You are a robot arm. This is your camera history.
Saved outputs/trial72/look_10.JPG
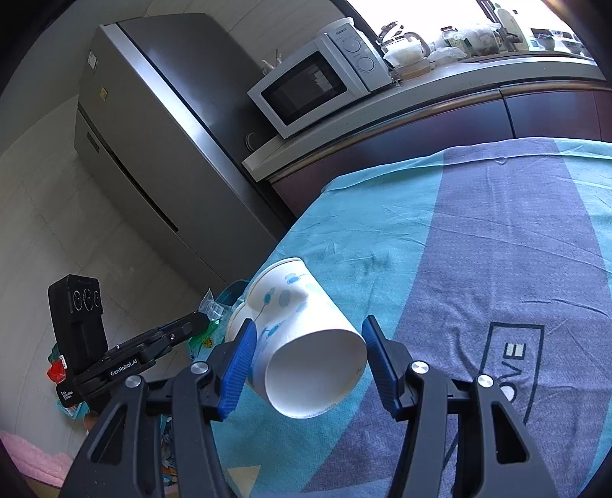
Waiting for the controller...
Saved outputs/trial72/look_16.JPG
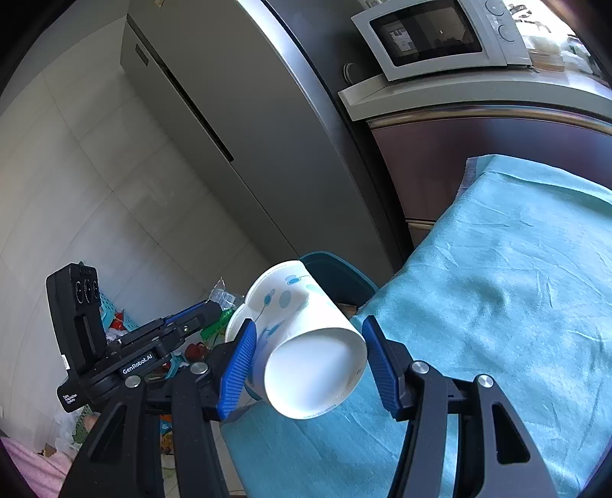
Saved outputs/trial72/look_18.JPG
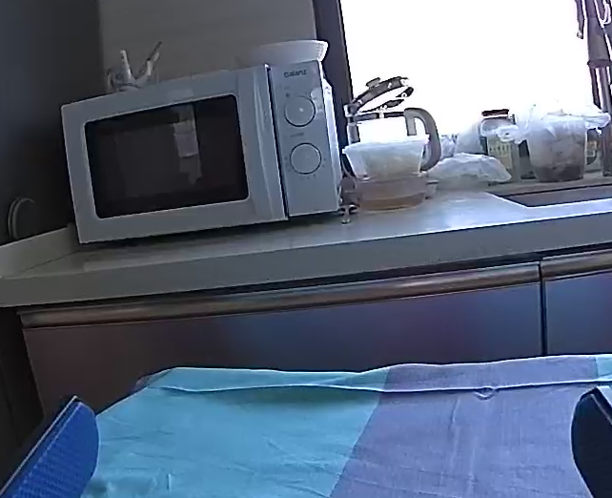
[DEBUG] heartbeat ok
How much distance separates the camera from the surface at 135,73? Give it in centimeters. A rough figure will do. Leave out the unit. 111
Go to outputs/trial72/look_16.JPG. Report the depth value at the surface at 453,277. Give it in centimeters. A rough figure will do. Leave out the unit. 15
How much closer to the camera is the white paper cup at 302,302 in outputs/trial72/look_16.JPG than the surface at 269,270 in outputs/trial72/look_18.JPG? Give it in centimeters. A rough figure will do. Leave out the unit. 61
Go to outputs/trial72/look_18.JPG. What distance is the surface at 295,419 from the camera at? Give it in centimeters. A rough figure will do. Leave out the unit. 42
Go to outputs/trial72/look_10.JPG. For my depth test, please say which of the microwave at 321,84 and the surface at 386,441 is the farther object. microwave at 321,84
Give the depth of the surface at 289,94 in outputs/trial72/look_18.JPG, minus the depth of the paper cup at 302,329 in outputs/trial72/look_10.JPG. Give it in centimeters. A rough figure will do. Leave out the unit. 79
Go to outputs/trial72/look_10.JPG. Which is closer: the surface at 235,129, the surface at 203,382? surface at 203,382
